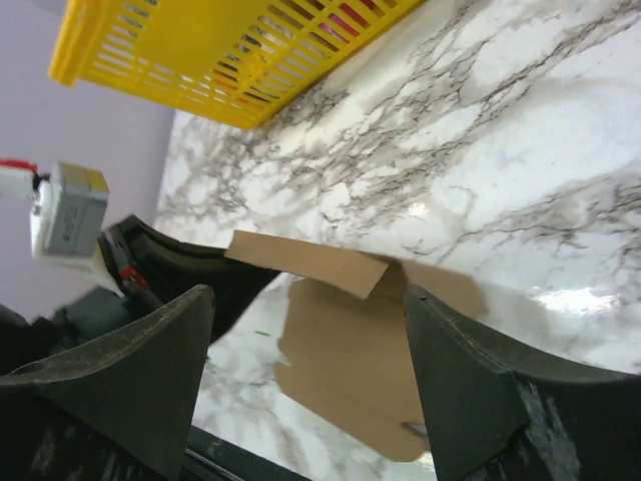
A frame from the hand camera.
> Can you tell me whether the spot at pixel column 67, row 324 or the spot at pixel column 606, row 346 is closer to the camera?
spot at pixel column 606, row 346
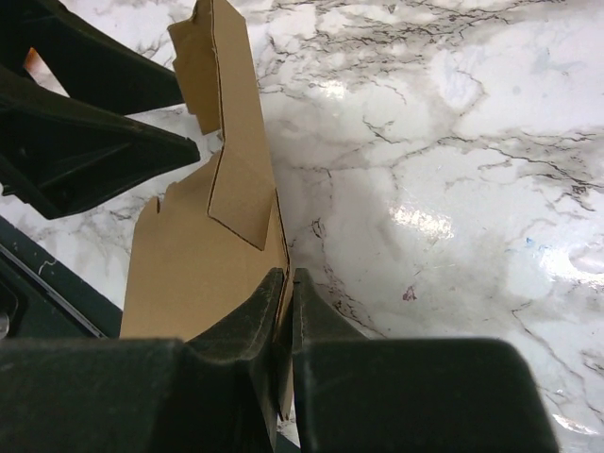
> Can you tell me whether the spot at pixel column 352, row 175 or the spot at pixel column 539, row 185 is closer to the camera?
spot at pixel column 539, row 185
